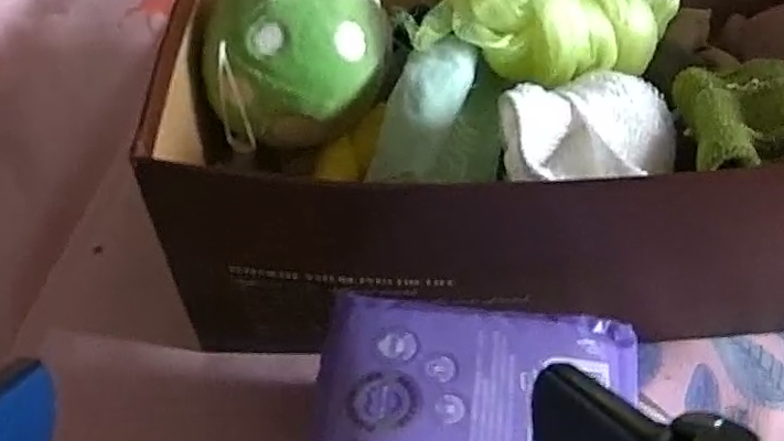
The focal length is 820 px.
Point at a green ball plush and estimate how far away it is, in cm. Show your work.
Position in the image: (296, 55)
Endpoints: (201, 64), (390, 51)
Span in pixels = √((390 − 201)² + (64 − 51)²) = 189 px
Physical span ≈ 7.7 cm
Distance from the camera = focal length × physical span ÷ span in pixels = 820 × 7.7 ÷ 189 = 33.4 cm
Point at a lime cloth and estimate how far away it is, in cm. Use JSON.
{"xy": [555, 19], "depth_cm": 31.4}
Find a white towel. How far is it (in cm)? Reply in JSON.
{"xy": [588, 124], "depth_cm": 27.2}
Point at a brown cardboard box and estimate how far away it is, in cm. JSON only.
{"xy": [609, 199], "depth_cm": 22.9}
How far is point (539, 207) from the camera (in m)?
0.234
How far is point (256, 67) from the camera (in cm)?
31.5
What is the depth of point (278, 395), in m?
0.313
